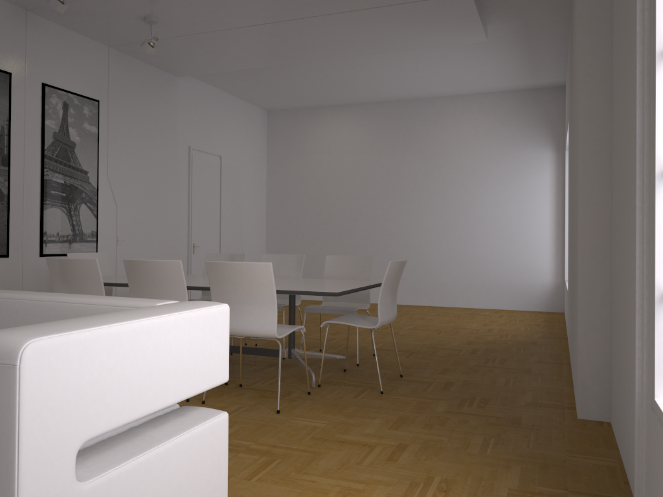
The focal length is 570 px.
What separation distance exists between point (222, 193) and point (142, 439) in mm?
7953

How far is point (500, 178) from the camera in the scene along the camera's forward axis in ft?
30.2

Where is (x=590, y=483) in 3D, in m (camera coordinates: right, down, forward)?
(1.14, 1.09, 2.52)

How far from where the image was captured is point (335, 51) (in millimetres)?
6826

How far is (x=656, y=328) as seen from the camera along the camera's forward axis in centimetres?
193

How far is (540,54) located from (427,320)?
12.4ft

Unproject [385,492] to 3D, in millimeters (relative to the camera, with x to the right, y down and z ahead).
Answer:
(227, 1079, 2414)

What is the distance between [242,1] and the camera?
5432 millimetres

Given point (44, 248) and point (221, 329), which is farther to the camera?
point (44, 248)

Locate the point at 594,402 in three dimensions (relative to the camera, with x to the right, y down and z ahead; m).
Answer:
(1.57, 0.99, 3.43)

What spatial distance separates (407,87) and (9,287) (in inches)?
246

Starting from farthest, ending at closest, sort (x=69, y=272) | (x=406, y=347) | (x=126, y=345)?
1. (x=406, y=347)
2. (x=69, y=272)
3. (x=126, y=345)

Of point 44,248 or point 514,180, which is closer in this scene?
point 44,248

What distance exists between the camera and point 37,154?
5816mm

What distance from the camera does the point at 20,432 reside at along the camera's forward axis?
1146 mm

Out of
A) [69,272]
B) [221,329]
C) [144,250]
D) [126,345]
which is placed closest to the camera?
[126,345]

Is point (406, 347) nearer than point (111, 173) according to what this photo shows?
Yes

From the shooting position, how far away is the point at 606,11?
11.3 ft

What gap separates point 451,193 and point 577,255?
233 inches

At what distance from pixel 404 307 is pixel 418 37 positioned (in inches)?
177

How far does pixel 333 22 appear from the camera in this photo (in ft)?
19.5

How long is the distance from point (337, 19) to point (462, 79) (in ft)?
11.0

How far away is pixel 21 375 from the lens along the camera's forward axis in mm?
1147
